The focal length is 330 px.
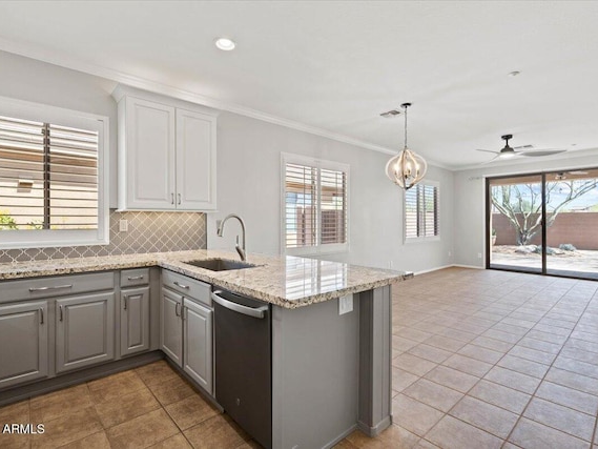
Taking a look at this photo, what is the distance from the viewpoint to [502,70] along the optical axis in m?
3.02

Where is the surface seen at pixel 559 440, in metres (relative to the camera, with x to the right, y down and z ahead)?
(1.51, 1.25, 1.86)

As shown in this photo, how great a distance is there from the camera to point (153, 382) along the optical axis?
2.57m

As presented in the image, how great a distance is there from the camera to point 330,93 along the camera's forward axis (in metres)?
3.60

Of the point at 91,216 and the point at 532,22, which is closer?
the point at 532,22

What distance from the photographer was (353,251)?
18.3 feet

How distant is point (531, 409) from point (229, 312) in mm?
2110

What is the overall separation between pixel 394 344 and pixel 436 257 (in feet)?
16.9

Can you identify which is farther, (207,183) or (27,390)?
(207,183)

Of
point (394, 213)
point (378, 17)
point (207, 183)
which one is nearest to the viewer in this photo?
point (378, 17)

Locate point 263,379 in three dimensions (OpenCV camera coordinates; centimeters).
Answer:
(-18, 78, 166)

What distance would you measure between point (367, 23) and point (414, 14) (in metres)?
0.32

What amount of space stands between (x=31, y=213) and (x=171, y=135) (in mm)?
1320

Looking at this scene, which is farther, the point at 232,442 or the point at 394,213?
the point at 394,213

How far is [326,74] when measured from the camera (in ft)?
10.3

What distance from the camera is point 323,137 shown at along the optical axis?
16.8ft

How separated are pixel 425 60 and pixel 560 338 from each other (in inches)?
126

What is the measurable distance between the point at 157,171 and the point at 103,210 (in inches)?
23.9

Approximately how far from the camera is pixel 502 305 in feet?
15.5

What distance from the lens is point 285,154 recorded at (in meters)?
4.57

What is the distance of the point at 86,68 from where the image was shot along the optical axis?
2963 mm

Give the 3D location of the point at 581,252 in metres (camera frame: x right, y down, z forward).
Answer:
(6.02, 0.60, 6.82)

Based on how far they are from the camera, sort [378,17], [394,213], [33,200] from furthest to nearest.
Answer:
[394,213] > [33,200] > [378,17]
